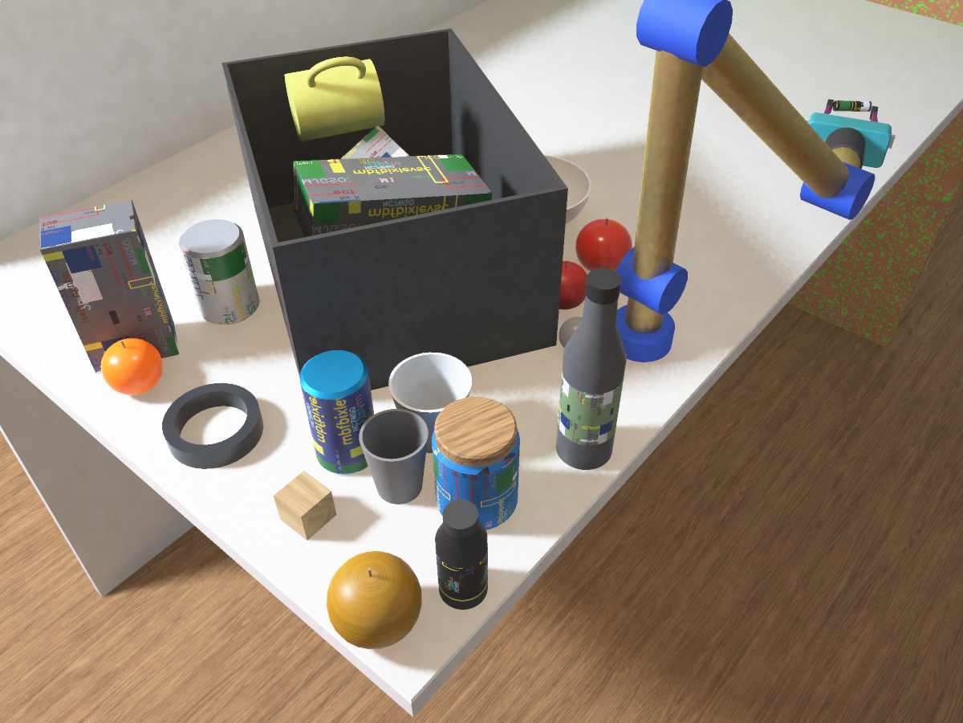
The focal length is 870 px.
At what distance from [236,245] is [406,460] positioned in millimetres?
364

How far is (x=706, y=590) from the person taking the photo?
1682 mm

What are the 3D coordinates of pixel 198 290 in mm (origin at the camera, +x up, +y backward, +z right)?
(84, -1034, -336)

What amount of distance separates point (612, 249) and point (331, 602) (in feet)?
1.87

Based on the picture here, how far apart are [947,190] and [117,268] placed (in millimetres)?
1675

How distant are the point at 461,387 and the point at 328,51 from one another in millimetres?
499

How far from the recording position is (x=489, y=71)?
154.1 cm

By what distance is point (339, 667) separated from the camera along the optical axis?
157.5cm

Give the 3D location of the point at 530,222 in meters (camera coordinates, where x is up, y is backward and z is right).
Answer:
(0.143, -0.901, 0.051)

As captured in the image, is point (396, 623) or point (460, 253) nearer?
point (396, 623)

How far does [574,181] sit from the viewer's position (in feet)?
4.02

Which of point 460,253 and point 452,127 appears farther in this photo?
point 452,127

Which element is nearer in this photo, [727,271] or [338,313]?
[338,313]

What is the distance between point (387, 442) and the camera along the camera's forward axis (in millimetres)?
880

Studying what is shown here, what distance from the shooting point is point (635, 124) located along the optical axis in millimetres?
1406

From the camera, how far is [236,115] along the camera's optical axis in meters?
1.00

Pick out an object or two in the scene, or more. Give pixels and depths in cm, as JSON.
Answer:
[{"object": "box", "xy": [107, 279], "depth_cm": 93.3}, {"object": "can", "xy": [337, 408], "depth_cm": 82.9}]

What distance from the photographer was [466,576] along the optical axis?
755 mm
